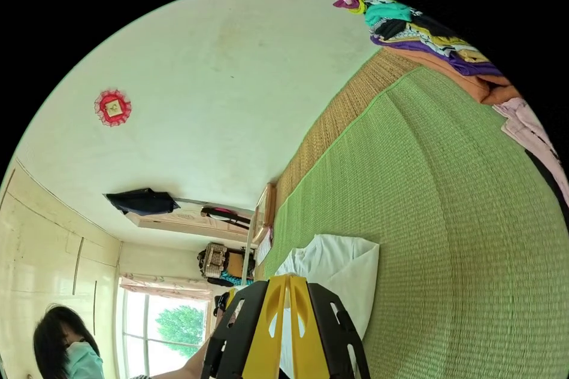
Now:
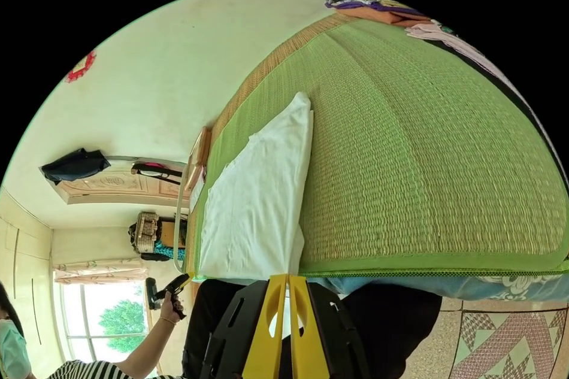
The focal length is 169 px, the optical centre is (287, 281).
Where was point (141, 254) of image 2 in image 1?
[208, 278]
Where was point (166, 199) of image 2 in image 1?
[235, 234]
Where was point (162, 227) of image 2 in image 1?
[229, 258]
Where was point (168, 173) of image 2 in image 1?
[237, 220]
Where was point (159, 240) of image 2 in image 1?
[226, 270]
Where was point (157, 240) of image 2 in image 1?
[224, 270]
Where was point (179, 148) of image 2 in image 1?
[246, 198]
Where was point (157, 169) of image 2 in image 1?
[226, 215]
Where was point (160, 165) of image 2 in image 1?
[228, 211]
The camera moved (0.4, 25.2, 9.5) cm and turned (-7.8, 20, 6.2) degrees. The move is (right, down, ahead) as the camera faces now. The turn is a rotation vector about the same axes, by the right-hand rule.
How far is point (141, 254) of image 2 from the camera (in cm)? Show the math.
In image 1: (208, 278)
Lens distortion: too large to triangulate
Depth ≈ 222.2 cm
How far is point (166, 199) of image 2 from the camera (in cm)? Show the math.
In image 1: (235, 234)
Lens distortion: too large to triangulate
Depth ≈ 180.7 cm
